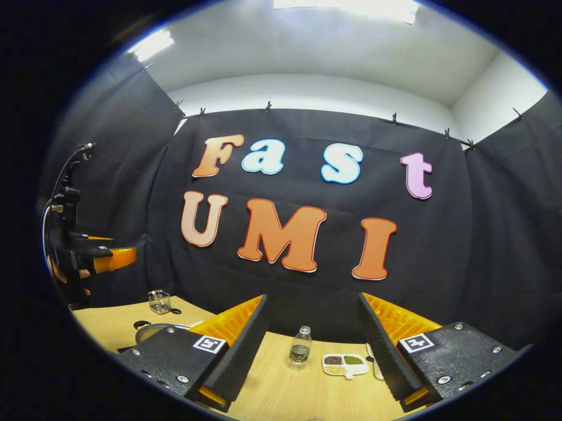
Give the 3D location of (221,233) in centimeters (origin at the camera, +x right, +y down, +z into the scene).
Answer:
(-28.6, 12.1, 85.8)

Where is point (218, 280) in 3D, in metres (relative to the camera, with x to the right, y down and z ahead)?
(-0.310, 0.370, 0.807)

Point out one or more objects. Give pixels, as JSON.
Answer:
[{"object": "wooden table", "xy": [288, 392]}]

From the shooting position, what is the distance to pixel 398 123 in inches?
32.30

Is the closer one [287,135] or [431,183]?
[431,183]

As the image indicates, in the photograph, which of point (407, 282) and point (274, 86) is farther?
point (274, 86)

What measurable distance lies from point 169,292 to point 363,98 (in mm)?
2574

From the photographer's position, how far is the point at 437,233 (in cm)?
62.1

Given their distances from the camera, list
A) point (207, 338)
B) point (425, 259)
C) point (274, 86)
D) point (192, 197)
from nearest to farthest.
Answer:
point (207, 338) → point (425, 259) → point (192, 197) → point (274, 86)

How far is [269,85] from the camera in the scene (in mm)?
1700

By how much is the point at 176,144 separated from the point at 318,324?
1.490 m

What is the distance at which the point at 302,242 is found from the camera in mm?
768

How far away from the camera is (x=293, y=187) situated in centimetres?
82.7

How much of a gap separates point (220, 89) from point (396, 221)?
7.839 ft

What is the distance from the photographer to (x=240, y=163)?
93.6cm

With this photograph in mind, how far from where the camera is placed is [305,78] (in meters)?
1.713

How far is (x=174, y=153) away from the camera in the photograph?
3.573ft

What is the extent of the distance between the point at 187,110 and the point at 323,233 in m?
2.243
